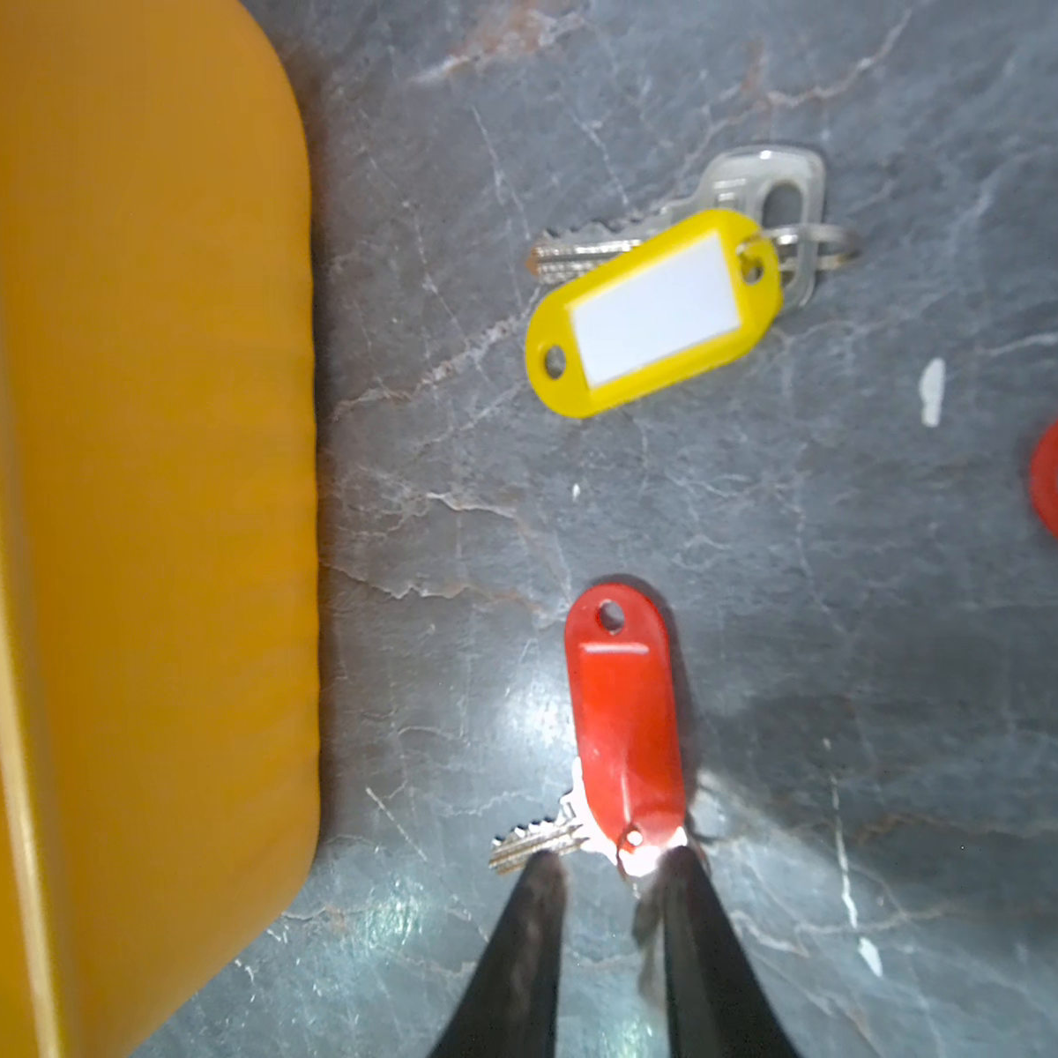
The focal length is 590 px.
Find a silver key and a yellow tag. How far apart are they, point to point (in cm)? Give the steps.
Silver key: at (744, 174), depth ≈ 9.3 cm
Yellow tag: at (673, 310), depth ≈ 9.8 cm
Offset across the image ≈ 2.1 cm
Depth offset = 9.8 - 9.3 = 0.5 cm
Total distance = sqrt(offset across the image^2 + depth offset^2) = sqrt(2.1^2 + 0.5^2) = 2.2 cm
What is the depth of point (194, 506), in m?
0.11
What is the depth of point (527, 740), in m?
0.13
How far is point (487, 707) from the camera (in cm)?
13.3
